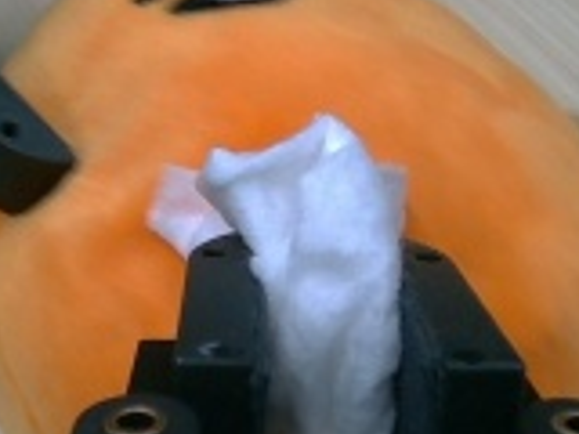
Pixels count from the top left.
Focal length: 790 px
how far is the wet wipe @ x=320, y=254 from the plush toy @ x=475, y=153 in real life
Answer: 1.2 inches
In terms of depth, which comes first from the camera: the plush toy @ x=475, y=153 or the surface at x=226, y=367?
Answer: the surface at x=226, y=367
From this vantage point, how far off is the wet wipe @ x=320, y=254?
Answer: 3.4 inches
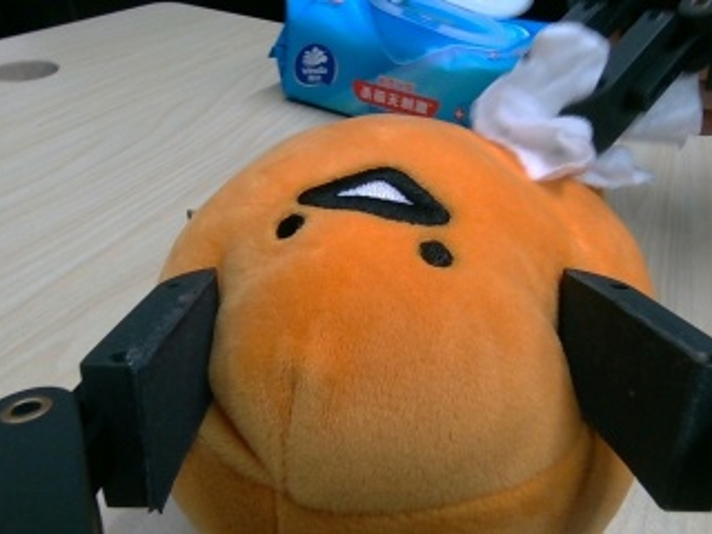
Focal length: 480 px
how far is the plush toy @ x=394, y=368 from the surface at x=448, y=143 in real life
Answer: 2.1 inches
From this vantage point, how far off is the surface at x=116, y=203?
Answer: 9.6 inches
